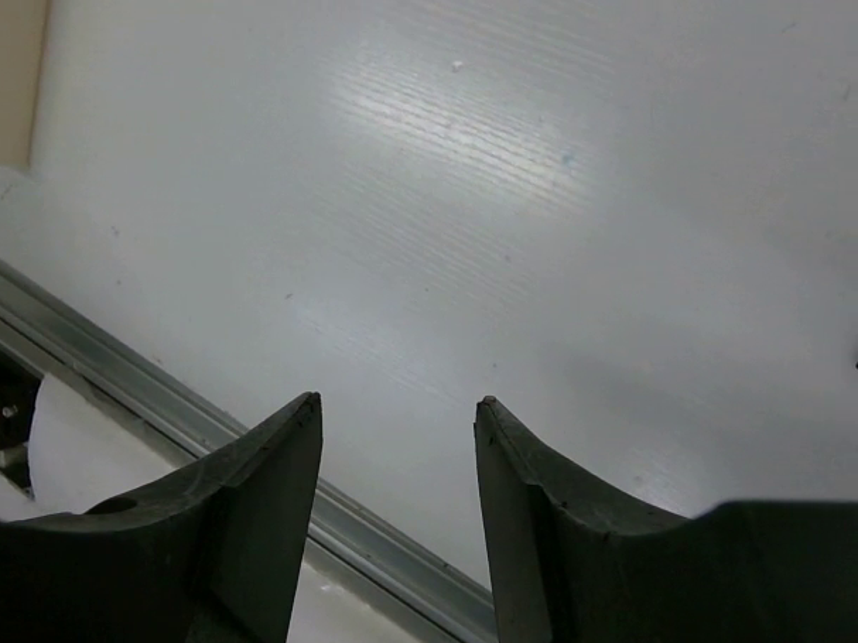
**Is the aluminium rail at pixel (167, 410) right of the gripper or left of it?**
Left.

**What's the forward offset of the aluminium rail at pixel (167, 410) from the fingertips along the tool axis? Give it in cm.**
Around 15.5 cm.

